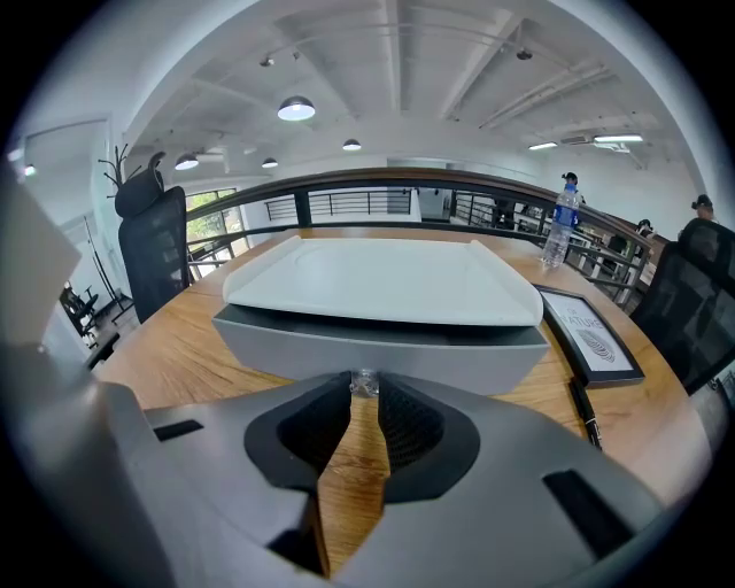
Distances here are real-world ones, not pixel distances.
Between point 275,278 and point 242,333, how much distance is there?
2.11 inches

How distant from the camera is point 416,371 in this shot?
10.8 centimetres

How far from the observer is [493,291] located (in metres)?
0.12

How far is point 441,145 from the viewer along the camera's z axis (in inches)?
158.37

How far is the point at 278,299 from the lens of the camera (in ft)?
0.37

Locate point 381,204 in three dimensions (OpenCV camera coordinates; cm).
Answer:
(46.9, -279.2, 543.7)

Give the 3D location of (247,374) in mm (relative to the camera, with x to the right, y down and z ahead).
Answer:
(-114, 82, 133)

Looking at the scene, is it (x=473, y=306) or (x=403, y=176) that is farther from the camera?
(x=403, y=176)

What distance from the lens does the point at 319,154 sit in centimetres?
466.3

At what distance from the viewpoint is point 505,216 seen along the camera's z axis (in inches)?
118.28

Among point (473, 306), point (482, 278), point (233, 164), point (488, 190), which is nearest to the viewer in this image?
point (473, 306)

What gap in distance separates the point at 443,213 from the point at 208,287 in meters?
6.47

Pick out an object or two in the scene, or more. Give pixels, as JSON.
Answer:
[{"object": "small clear knob", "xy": [364, 380]}]

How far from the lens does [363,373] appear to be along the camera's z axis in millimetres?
110

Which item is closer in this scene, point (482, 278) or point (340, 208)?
point (482, 278)

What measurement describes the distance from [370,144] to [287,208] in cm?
362.8

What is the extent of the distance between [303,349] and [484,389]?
14.5 cm

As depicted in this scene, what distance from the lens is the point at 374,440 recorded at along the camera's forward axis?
3.77 inches
